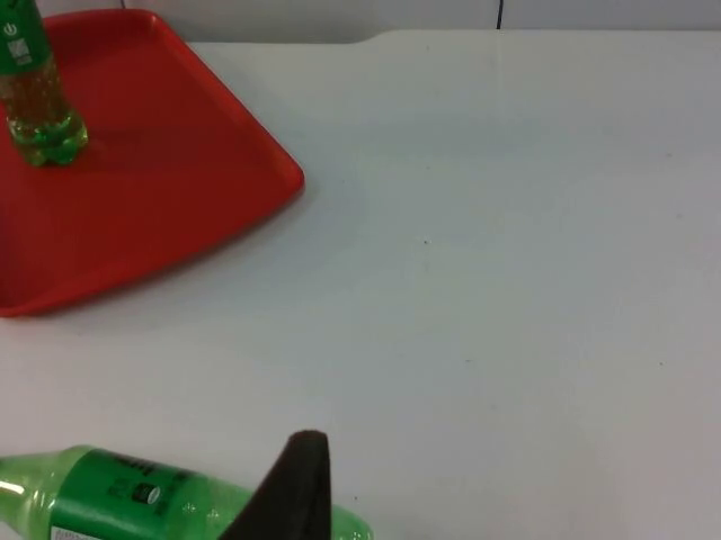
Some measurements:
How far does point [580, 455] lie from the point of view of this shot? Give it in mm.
411 mm
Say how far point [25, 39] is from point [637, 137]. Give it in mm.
497 mm
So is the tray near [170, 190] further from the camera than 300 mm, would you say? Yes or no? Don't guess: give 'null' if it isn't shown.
yes
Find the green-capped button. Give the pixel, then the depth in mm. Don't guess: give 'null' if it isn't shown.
null
